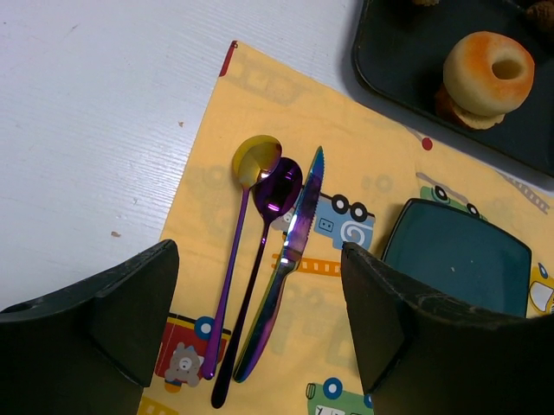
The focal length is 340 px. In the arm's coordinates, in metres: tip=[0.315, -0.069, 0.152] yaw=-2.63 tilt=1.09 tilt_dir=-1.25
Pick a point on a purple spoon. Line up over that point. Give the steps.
Purple spoon: at (275, 194)
Going straight down, the gripper lands at: (205, 258)
Offset right in the picture ~ 0.051 m
Offset up in the picture ~ 0.053 m
Picture right, in the arm's axes = (cos(yaw), sin(yaw)) = (cos(-2.63), sin(-2.63)) = (-0.872, -0.490)
Picture up, in the arm's axes = (-sin(yaw), cos(yaw)) = (0.490, -0.872)
Move = offset right * picture right + offset up * picture up = 0.051 * (-0.872, -0.490) + 0.053 * (0.490, -0.872) = (-0.019, -0.071) m
Goal = tip + move = (0.315, -0.069) + (-0.019, -0.071) = (0.296, -0.140) m
Length of the move = sqrt((-0.019)**2 + (-0.071)**2) = 0.073 m
Lined up before the move (within 0.02 m)? 0.073 >= 0.02, so no
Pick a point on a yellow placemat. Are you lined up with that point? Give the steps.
Yellow placemat: at (382, 163)
Going straight down, the gripper lands at: (205, 258)
Offset right in the picture ~ 0.171 m
Offset up in the picture ~ 0.097 m
Picture right, in the arm's axes = (cos(yaw), sin(yaw)) = (cos(-2.63), sin(-2.63)) = (-0.872, -0.490)
Picture up, in the arm's axes = (-sin(yaw), cos(yaw)) = (0.490, -0.872)
Move = offset right * picture right + offset up * picture up = 0.171 * (-0.872, -0.490) + 0.097 * (0.490, -0.872) = (-0.102, -0.168) m
Goal = tip + move = (0.315, -0.069) + (-0.102, -0.168) = (0.213, -0.237) m
Length of the move = sqrt((-0.102)**2 + (-0.168)**2) = 0.197 m
Lined up (within 0.02 m)? 0.197 >= 0.02, so no
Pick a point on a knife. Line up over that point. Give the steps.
Knife: at (305, 212)
Going straight down, the gripper lands at: (205, 258)
Offset right in the picture ~ 0.087 m
Offset up in the picture ~ 0.042 m
Picture right, in the arm's axes = (cos(yaw), sin(yaw)) = (cos(-2.63), sin(-2.63)) = (-0.872, -0.490)
Picture up, in the arm's axes = (-sin(yaw), cos(yaw)) = (0.490, -0.872)
Move = offset right * picture right + offset up * picture up = 0.087 * (-0.872, -0.490) + 0.042 * (0.490, -0.872) = (-0.055, -0.079) m
Goal = tip + move = (0.315, -0.069) + (-0.055, -0.079) = (0.260, -0.148) m
Length of the move = sqrt((-0.055)**2 + (-0.079)**2) = 0.096 m
Lined up before the move (within 0.02 m)? 0.096 >= 0.02, so no
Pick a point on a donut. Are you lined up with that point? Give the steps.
Donut: at (489, 69)
Going straight down, the gripper lands at: (205, 258)
Offset right in the picture ~ 0.251 m
Offset up in the picture ~ 0.181 m
Picture right, in the arm's axes = (cos(yaw), sin(yaw)) = (cos(-2.63), sin(-2.63)) = (-0.872, -0.490)
Picture up, in the arm's axes = (-sin(yaw), cos(yaw)) = (0.490, -0.872)
Move = offset right * picture right + offset up * picture up = 0.251 * (-0.872, -0.490) + 0.181 * (0.490, -0.872) = (-0.130, -0.281) m
Goal = tip + move = (0.315, -0.069) + (-0.130, -0.281) = (0.185, -0.350) m
Length of the move = sqrt((-0.130)**2 + (-0.281)**2) = 0.310 m
Lined up (within 0.02 m)? 0.310 >= 0.02, so no
